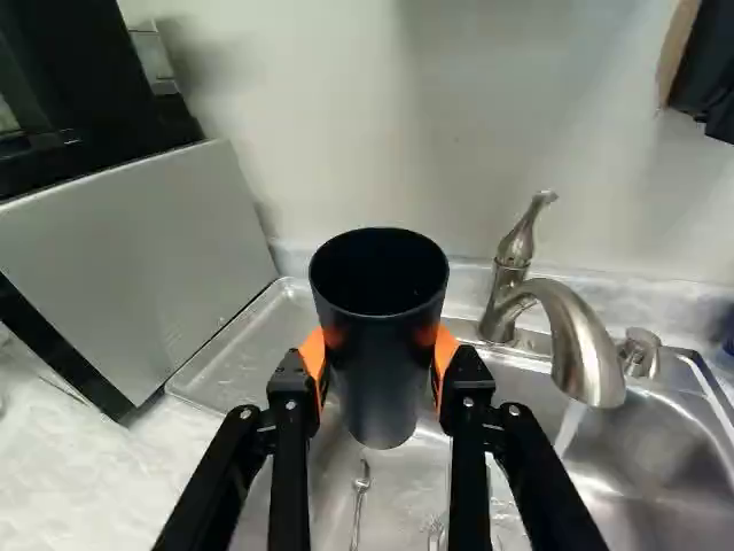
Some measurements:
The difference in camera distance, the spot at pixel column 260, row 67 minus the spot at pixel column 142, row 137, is 3.1 inches.
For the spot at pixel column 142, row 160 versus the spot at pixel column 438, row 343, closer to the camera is the spot at pixel column 438, row 343.
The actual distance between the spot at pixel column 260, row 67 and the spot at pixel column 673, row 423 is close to 32.3 inches.
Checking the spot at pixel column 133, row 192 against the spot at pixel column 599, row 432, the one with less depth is the spot at pixel column 133, row 192.
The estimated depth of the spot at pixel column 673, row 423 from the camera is 14.3 inches.
